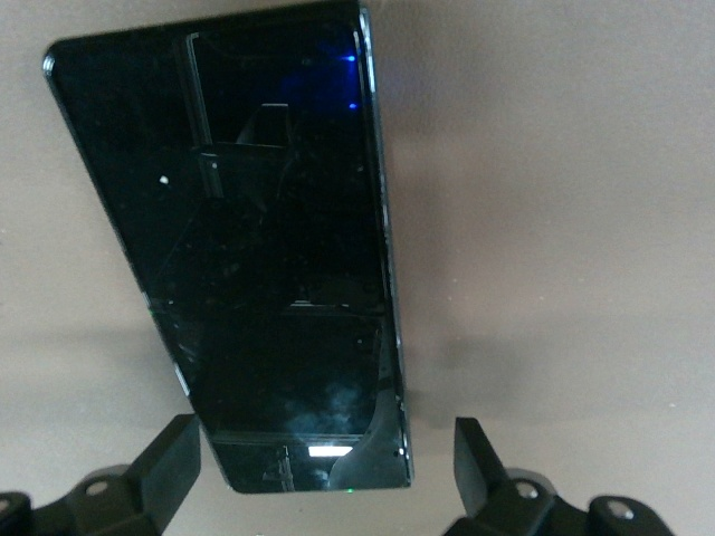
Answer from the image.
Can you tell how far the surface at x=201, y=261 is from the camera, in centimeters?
~11.2 cm
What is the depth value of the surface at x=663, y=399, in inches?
~6.3 in
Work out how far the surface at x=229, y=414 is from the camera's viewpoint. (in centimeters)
~14.3 cm
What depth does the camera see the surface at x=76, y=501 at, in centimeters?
~10.1 cm
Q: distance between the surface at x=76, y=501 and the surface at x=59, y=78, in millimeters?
~95 mm
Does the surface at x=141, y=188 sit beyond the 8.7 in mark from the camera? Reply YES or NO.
NO
